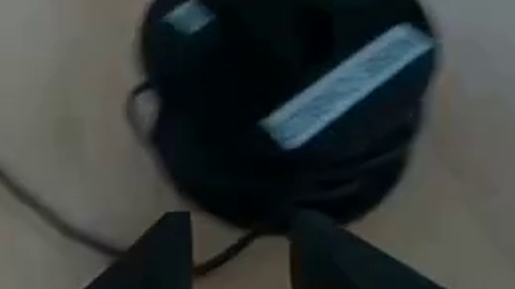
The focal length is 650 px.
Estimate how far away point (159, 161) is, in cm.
16.7
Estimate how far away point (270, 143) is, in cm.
12.9
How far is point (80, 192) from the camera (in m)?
0.163
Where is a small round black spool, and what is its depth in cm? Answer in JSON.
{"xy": [250, 181], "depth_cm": 13.7}
